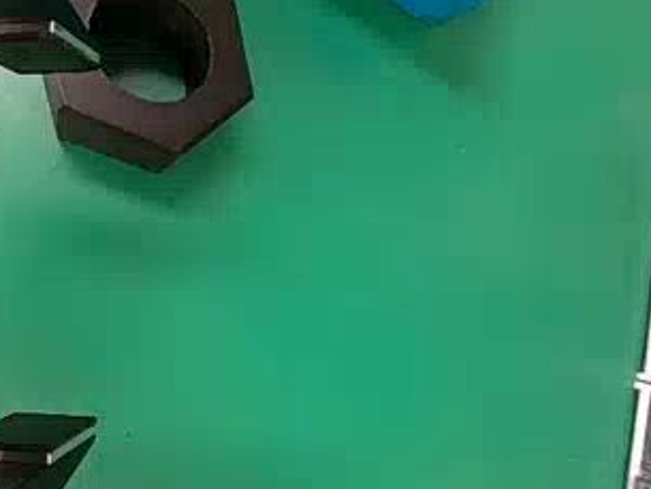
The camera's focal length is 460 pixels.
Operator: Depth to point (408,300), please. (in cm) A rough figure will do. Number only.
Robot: 33
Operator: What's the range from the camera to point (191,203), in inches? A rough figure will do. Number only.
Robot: 10
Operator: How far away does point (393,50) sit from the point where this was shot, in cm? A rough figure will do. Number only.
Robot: 32
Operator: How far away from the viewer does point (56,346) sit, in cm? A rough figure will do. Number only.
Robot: 22
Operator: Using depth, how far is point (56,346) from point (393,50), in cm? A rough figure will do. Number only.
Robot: 28
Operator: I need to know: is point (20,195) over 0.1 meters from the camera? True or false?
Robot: true
